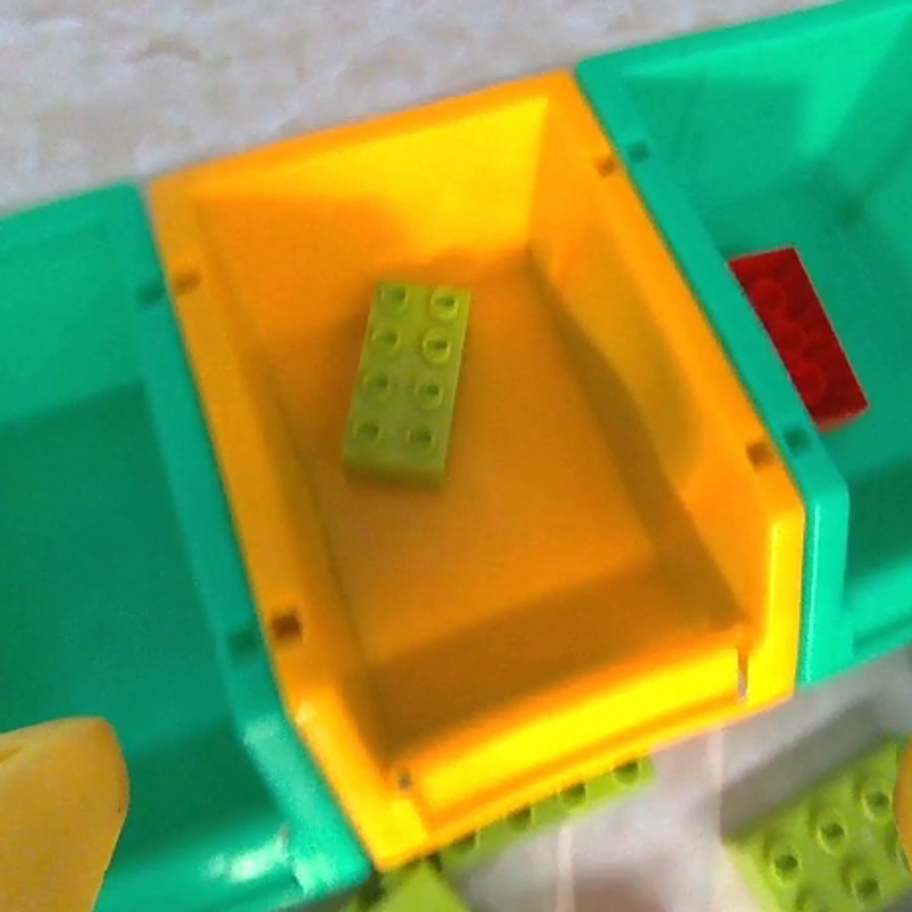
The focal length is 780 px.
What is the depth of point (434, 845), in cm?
19.6
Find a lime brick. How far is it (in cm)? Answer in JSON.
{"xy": [408, 374], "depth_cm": 24.5}
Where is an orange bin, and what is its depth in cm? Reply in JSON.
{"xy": [554, 719], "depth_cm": 19.3}
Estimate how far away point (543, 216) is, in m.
0.248
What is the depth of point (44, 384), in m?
0.244
